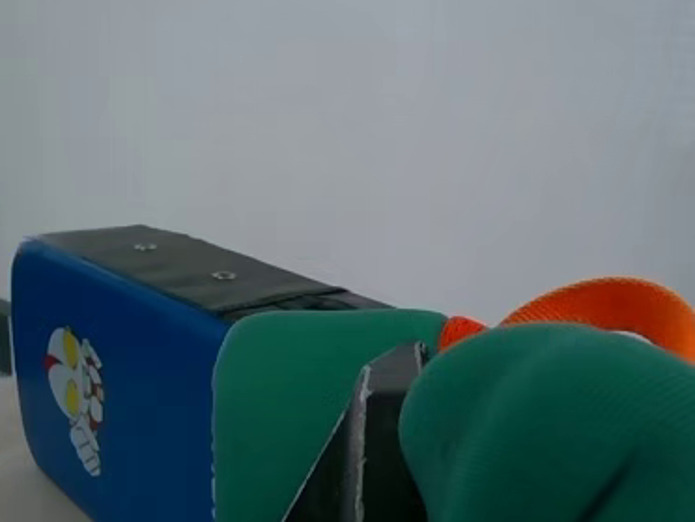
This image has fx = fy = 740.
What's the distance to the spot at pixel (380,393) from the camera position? The camera is separated from the spot at pixel (380,393) by 75 millimetres.
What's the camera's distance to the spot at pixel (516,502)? Measured from the camera, the spot at pixel (516,502) is 57 millimetres away.
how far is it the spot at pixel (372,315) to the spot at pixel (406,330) The estimated distance from the spot at pixel (406,330) to the spot at pixel (372,315) is 6 millimetres.
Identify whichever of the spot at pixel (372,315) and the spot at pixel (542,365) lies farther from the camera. Between the spot at pixel (372,315) and the spot at pixel (542,365), the object deeper in the scene is the spot at pixel (372,315).
